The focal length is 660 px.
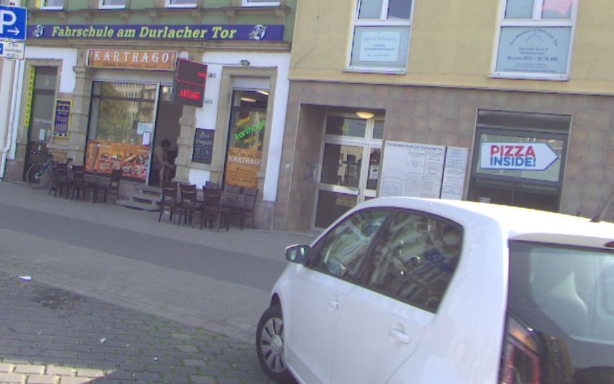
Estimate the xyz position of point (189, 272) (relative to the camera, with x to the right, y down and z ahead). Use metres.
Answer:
(-1.64, 1.07, 8.98)

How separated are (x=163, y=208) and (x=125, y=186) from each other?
137 centimetres

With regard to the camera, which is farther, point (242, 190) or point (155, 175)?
point (155, 175)

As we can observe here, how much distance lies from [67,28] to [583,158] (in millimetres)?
13378

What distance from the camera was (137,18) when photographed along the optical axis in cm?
1673

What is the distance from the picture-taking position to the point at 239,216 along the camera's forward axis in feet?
49.8

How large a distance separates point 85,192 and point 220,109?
401 centimetres

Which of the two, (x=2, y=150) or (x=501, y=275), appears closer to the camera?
(x=501, y=275)

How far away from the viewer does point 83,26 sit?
17.4 metres

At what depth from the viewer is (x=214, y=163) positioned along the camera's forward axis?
15491 millimetres

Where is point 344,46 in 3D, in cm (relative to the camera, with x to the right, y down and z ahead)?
(78, -296, 1391)

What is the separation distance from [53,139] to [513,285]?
17.5m

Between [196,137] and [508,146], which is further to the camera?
[196,137]

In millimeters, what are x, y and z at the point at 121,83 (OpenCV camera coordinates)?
(-4976, -2794, 17159)

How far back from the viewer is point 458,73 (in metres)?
12.8

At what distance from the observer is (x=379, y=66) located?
1373 centimetres

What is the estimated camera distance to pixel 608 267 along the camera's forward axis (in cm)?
259

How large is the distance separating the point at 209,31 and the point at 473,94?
6414mm

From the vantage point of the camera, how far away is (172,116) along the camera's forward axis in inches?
877

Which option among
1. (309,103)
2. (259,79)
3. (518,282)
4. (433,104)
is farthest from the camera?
(259,79)

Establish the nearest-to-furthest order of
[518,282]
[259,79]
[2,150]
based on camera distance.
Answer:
[518,282], [259,79], [2,150]

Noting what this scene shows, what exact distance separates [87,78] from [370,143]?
26.5ft

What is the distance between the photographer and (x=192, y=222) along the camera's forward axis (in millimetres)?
13471
